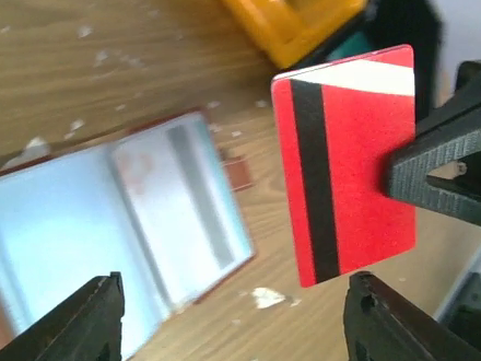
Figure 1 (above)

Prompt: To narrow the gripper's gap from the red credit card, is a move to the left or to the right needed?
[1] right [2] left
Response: [1] right

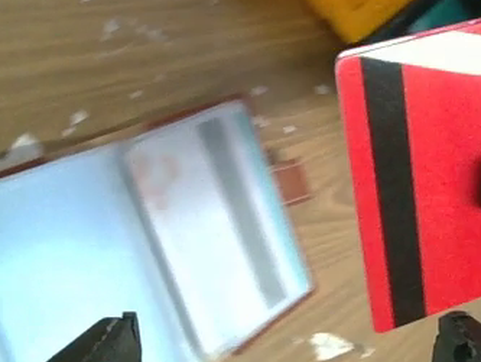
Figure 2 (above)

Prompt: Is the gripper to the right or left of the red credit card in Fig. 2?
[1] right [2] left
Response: [2] left

